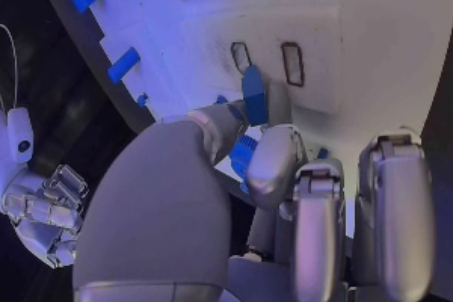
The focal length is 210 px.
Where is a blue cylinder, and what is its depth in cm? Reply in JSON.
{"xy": [130, 58], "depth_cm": 20.3}
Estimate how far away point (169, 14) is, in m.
0.154
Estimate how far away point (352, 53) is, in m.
0.092
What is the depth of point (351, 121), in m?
0.119
